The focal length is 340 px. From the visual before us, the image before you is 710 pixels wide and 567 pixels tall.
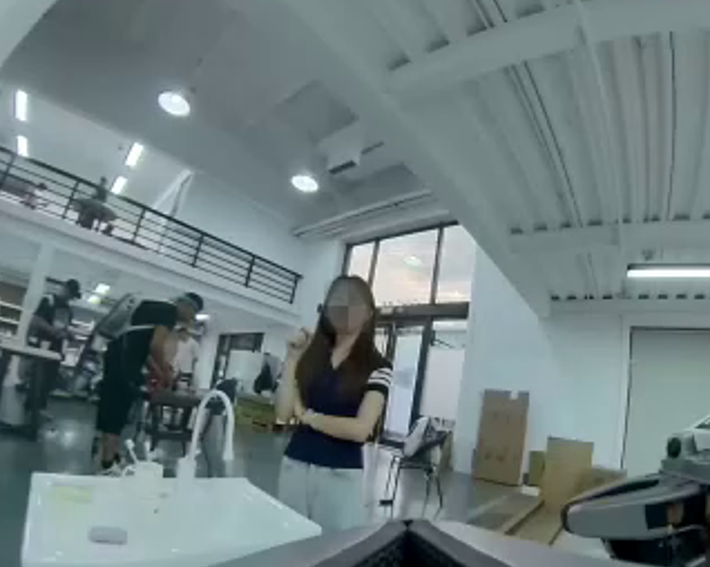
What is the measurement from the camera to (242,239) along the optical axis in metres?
7.71

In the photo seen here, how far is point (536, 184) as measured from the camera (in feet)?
7.75

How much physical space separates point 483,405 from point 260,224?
20.671 ft

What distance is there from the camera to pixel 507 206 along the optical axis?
2.73 metres

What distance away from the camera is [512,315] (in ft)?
15.35

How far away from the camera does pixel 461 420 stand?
14.849ft

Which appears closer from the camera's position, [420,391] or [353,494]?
[353,494]

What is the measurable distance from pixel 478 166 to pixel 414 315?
4237mm

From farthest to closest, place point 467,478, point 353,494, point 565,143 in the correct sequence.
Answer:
1. point 467,478
2. point 565,143
3. point 353,494

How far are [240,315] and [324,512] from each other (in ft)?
22.97

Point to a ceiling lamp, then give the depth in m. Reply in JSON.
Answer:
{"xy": [688, 266], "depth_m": 2.125}

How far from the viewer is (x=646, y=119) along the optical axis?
1.50m

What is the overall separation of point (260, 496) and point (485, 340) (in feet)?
14.62

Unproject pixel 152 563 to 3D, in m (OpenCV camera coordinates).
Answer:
(-0.452, 0.555, 0.511)

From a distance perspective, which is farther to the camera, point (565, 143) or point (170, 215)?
point (170, 215)

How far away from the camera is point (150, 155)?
278.97 inches

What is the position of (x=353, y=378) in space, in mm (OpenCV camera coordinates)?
(-8, 342, 1195)

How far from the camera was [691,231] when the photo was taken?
2.00m
